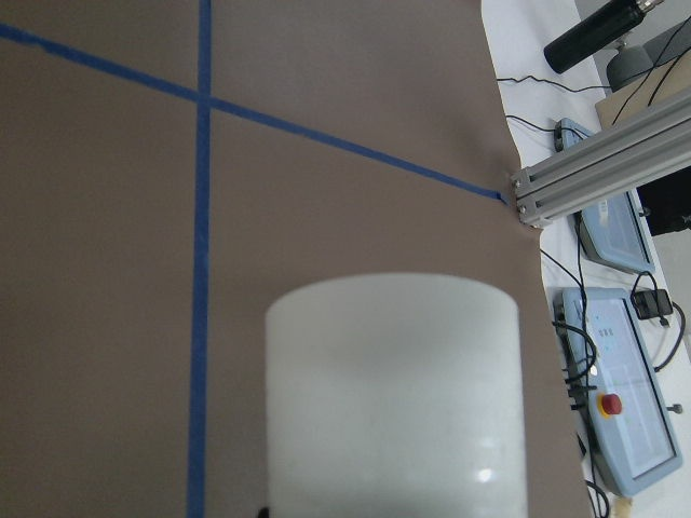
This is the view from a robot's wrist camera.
Between the spot at <226, 77> and the spot at <496, 160>, the more distant from the lens is the spot at <496, 160>.
Between the spot at <412, 79> and the spot at <455, 358>, the one closer to the camera is the spot at <455, 358>.
From the lens, the spot at <272, 165> is about 37.7 centimeters away.
